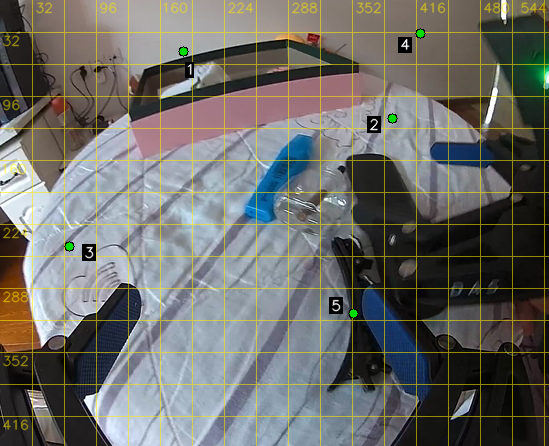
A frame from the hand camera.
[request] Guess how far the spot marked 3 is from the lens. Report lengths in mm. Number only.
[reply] 176
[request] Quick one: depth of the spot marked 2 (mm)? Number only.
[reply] 283
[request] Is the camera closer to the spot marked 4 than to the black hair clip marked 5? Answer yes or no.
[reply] no
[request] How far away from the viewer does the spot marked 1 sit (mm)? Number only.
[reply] 1068
